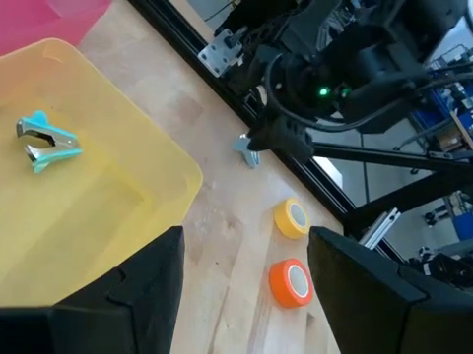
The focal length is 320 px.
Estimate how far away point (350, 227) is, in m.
0.635
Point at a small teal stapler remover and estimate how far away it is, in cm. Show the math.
Location: (33, 126)
Edges: (35, 111), (58, 160)
Span in pixels = sqrt((58 - 35)^2 + (160 - 111)^2) = 54 px
True span ≈ 4.5 cm
Distance = focal length * true span / span in pixels = 320 * 4.5 / 54 = 26.7 cm
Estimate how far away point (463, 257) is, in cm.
67.1
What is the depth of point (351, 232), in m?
0.636
